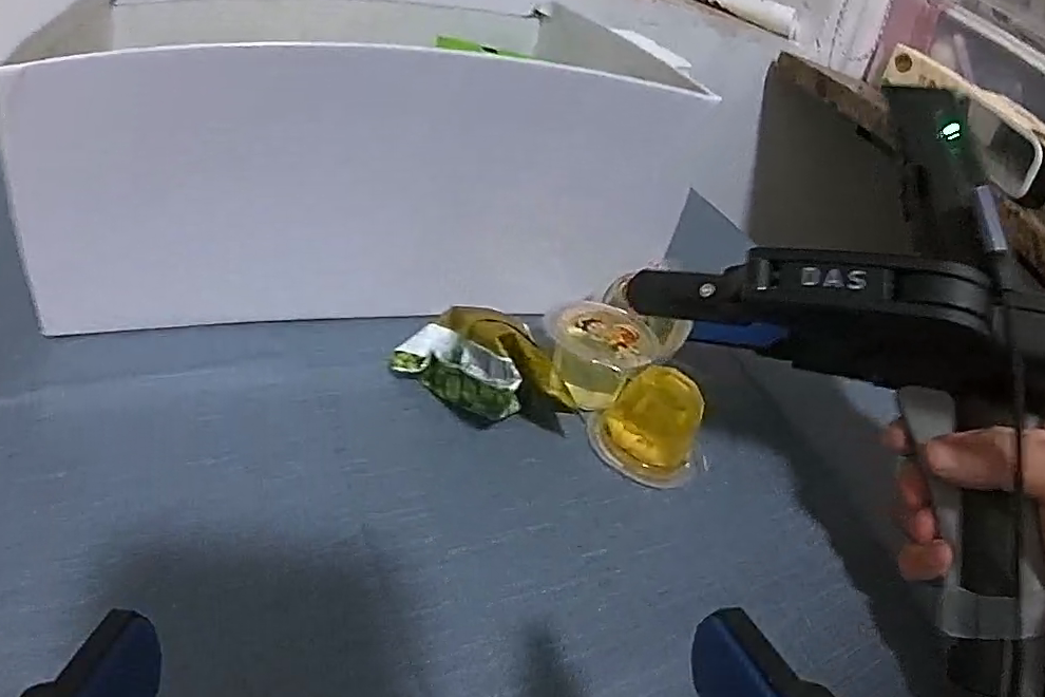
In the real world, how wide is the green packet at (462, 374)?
2.6 cm
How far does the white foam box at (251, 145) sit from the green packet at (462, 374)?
11.2 cm
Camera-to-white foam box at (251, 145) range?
20.6 cm
